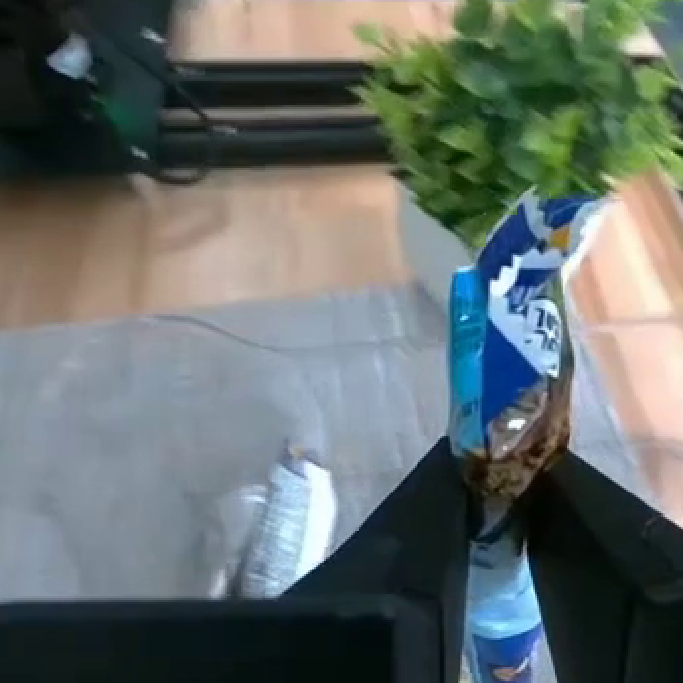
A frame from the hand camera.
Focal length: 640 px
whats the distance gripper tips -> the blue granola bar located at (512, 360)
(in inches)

~1.2 inches

